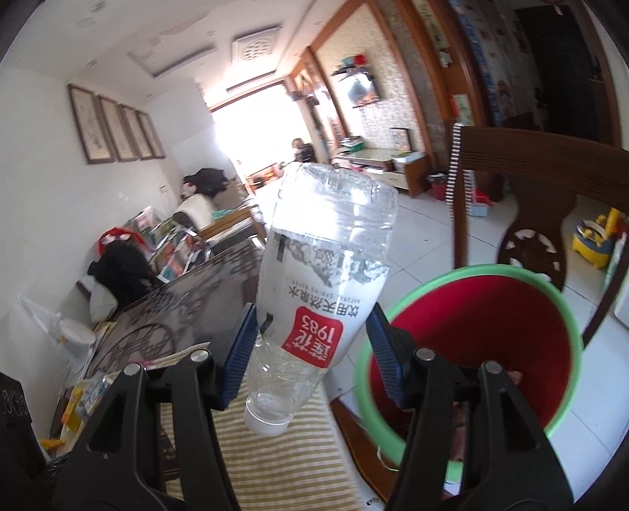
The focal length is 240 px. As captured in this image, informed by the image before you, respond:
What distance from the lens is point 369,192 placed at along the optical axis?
0.094m

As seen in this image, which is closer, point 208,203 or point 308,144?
point 208,203

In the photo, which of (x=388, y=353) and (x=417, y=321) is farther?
(x=417, y=321)

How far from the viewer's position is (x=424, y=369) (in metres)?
0.069

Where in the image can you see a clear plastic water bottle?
[322, 267]

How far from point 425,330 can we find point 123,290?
1.145 metres

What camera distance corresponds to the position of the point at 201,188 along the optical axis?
313.4 cm

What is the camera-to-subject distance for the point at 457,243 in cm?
46.1

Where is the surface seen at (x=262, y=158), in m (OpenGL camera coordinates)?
(-1.124, 2.109, -4.911)

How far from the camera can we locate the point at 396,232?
1945 millimetres

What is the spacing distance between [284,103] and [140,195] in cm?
398.3

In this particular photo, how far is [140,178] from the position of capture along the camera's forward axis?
182.3cm

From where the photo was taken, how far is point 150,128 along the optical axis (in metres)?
2.374

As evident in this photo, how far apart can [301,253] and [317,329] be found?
3.3cm

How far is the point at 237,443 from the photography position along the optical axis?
22.2 centimetres

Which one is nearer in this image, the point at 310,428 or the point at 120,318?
the point at 310,428

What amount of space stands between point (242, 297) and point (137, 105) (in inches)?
130.46

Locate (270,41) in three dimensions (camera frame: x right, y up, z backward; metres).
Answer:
(-0.603, 2.961, -2.341)
